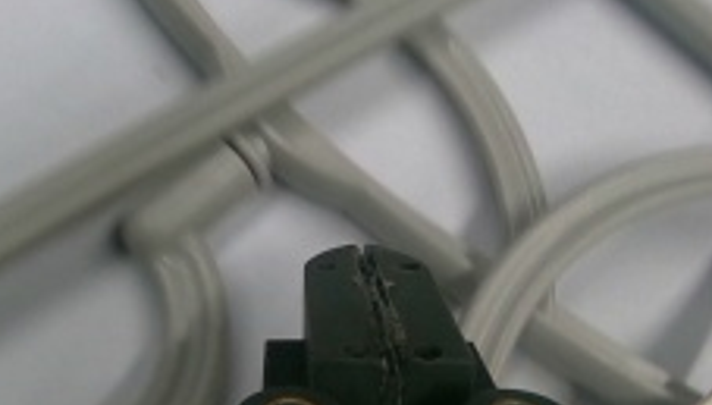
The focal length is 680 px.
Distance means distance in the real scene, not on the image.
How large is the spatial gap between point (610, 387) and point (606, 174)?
4.8cm

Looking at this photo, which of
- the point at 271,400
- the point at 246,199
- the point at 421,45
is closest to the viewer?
the point at 271,400

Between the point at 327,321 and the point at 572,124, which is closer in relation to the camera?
the point at 327,321

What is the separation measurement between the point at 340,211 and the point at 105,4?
0.070 meters

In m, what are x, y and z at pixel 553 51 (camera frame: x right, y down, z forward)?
(0.046, -0.035, 0.169)

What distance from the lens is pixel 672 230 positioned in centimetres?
15.5

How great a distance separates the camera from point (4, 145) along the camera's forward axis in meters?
0.133

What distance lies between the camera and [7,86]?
138mm

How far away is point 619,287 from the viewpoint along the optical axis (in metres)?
0.147

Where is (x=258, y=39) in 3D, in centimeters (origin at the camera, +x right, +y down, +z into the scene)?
(-2.2, -3.6, 15.4)

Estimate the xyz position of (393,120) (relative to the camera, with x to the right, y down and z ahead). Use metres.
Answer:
(0.008, -0.017, 0.152)

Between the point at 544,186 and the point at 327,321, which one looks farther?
the point at 544,186

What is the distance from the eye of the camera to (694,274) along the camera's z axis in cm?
15.1

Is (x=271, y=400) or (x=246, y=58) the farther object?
(x=246, y=58)

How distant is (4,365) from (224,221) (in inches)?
1.91

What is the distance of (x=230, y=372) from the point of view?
0.405 ft

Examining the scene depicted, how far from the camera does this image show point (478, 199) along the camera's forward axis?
0.147m

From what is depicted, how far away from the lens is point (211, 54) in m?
0.145

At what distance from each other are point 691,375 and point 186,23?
5.04 inches

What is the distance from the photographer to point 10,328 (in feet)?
0.390

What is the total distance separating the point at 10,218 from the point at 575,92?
0.126 meters

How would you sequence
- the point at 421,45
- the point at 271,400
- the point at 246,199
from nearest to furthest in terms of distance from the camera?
the point at 271,400 → the point at 246,199 → the point at 421,45

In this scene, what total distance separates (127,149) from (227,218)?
2.5 cm
